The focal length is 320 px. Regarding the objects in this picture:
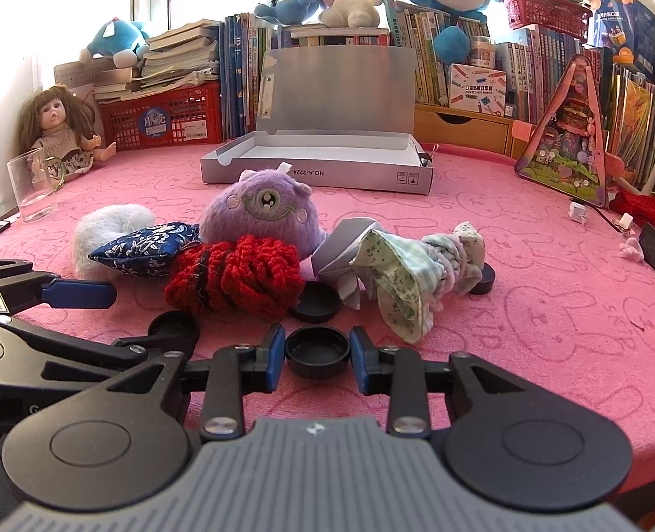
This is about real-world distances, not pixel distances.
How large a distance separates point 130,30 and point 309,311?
82.0 centimetres

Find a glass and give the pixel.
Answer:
(33,190)

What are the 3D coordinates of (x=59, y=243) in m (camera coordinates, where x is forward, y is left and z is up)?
(0.273, 0.304, 0.022)

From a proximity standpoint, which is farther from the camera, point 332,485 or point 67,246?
point 67,246

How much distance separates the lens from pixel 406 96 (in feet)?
1.768

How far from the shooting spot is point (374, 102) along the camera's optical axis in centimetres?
56.0

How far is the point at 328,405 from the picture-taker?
148 millimetres

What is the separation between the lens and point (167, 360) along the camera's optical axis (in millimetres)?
82

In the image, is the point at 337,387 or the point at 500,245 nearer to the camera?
the point at 337,387

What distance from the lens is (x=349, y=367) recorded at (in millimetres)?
156

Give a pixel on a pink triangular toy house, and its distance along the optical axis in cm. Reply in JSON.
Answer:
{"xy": [569, 145], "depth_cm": 40.0}

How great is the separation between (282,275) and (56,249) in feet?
0.958

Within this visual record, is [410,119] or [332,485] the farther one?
[410,119]

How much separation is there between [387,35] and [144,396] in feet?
2.190

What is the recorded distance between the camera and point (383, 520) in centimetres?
3.5

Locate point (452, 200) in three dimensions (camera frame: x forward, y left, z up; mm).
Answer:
(368, -153, 79)

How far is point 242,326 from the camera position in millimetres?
190

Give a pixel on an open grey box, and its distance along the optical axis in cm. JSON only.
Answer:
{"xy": [320, 171], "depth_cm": 37.9}

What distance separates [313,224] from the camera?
0.211 metres

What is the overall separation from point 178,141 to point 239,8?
1.500 ft

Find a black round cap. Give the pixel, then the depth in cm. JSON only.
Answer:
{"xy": [317, 354], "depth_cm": 15.1}

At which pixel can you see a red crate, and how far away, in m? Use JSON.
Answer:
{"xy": [165, 119], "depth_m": 0.639}

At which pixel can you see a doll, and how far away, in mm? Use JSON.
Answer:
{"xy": [59, 132], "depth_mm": 460}
